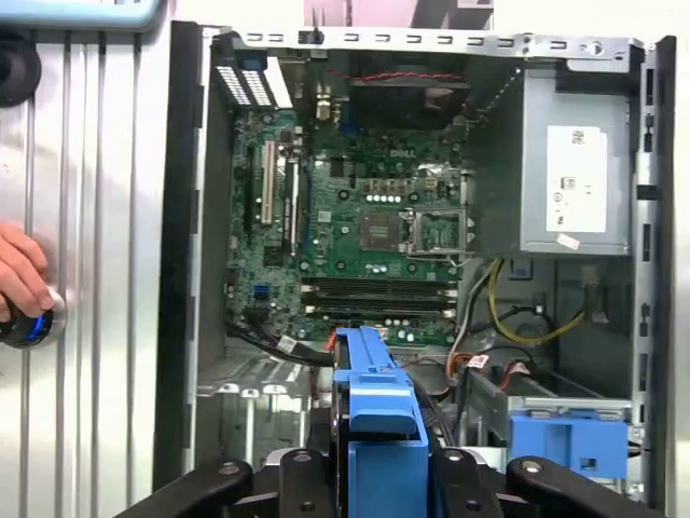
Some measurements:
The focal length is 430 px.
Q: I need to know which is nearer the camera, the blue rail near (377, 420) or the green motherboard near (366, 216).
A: the blue rail
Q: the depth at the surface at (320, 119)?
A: 44.1 centimetres
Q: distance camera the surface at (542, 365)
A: 43.8 centimetres
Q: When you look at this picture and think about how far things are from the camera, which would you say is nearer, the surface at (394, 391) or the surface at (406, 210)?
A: the surface at (394, 391)
